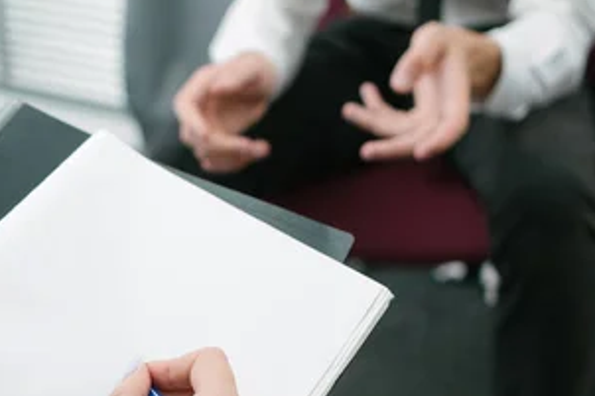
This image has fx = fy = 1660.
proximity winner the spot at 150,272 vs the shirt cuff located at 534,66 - the spot at 150,272
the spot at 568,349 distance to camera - 179 cm
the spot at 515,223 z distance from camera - 181 cm
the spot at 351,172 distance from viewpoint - 205 cm
